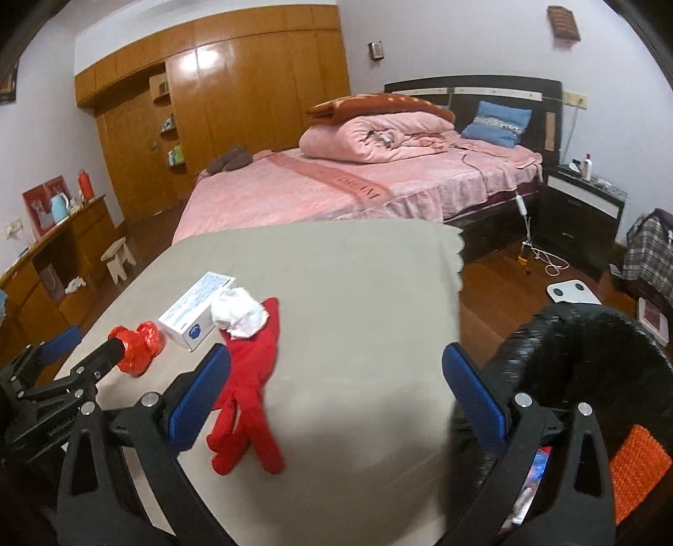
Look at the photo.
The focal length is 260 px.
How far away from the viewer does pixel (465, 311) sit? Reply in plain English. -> The range from the camera to pixel (465, 311) is 892 millimetres.
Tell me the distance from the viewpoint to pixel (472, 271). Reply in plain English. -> Looking through the camera, pixel (472, 271) is about 1080 millimetres away.
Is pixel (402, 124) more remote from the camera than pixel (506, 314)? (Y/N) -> Y.
